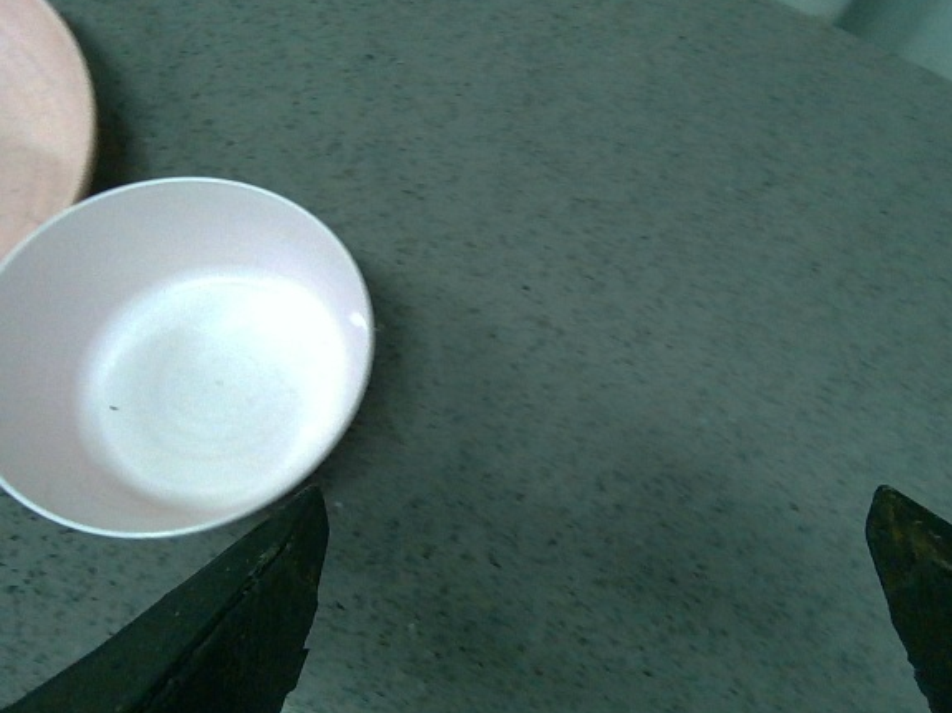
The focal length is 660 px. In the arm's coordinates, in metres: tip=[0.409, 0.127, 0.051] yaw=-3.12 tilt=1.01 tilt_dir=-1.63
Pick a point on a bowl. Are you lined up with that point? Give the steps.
Bowl: at (186, 338)
Spot straight below the gripper: (496, 613)
Error right in the image ~ -0.126 m
Error up in the image ~ 0.096 m
Image right, in the arm's axes = (cos(yaw), sin(yaw)) = (cos(-3.12), sin(-3.12)) = (-1.000, -0.022)
Image up, in the arm's axes = (-sin(yaw), cos(yaw)) = (0.022, -1.000)
Move = error right * image right + error up * image up = -0.126 * (-1.000, -0.022) + 0.096 * (0.022, -1.000) = (0.128, -0.093) m
Target = tip + move = (0.409, 0.127) + (0.128, -0.093) = (0.537, 0.034) m
Distance to move = sqrt(0.128**2 + (-0.093)**2) = 0.158 m
Lined up (within 0.02 m)? 0.158 >= 0.02, so no
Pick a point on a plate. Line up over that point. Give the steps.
Plate: at (45, 83)
Spot straight below the gripper: (496, 613)
Error right in the image ~ -0.208 m
Error up in the image ~ 0.210 m
Image right, in the arm's axes = (cos(yaw), sin(yaw)) = (cos(-3.12), sin(-3.12)) = (-1.000, -0.022)
Image up, in the arm's axes = (-sin(yaw), cos(yaw)) = (0.022, -1.000)
Move = error right * image right + error up * image up = -0.208 * (-1.000, -0.022) + 0.210 * (0.022, -1.000) = (0.213, -0.205) m
Target = tip + move = (0.409, 0.127) + (0.213, -0.205) = (0.622, -0.078) m
Distance to move = sqrt(0.213**2 + (-0.205)**2) = 0.296 m
Already lined up (within 0.02 m)? 0.296 >= 0.02, so no
